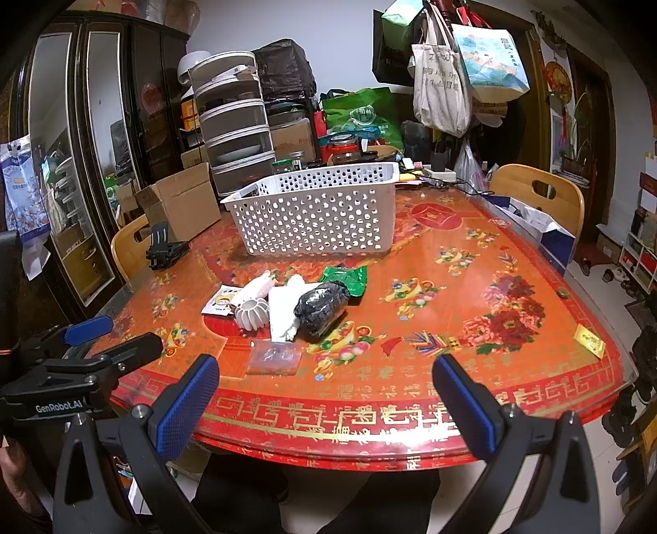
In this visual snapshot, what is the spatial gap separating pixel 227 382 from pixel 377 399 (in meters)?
0.16

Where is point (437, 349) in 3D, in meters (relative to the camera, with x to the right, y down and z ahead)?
(0.115, 0.069, 0.236)

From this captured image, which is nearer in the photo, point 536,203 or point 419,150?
point 536,203

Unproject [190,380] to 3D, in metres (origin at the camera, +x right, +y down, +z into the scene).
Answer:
(-0.053, 0.039, 0.083)

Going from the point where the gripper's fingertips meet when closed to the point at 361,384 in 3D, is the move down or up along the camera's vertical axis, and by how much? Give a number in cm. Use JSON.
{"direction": "down", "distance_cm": 5.9}

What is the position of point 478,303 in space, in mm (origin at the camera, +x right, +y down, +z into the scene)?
(192, 27, 275)

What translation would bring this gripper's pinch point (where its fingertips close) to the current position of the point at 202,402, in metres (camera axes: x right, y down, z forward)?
(-0.052, 0.013, -0.042)

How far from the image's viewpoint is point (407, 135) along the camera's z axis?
113.1cm

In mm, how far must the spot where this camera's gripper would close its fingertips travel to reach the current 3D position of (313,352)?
142

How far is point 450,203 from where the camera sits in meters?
0.58

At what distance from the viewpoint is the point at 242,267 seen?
0.46 m

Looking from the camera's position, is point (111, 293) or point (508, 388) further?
point (111, 293)

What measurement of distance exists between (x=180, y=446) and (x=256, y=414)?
15.9 cm

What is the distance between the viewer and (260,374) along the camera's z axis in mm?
248

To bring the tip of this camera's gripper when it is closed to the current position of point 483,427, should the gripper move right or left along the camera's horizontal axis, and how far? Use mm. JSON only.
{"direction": "right", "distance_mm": 50}

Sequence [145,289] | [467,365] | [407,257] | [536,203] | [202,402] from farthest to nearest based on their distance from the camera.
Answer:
[536,203] → [145,289] → [407,257] → [467,365] → [202,402]

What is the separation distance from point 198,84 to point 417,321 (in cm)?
94.3

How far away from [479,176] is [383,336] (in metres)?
0.93

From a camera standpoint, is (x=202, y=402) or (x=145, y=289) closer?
(x=202, y=402)

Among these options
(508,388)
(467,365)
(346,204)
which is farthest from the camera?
(346,204)

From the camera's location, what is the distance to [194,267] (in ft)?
1.64

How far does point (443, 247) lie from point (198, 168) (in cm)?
69.9

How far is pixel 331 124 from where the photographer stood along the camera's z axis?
1.15 metres

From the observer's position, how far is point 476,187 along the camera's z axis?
0.83 meters

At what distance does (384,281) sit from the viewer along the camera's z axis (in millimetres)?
347

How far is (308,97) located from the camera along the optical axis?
1.02 m

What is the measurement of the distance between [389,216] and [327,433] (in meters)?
0.30
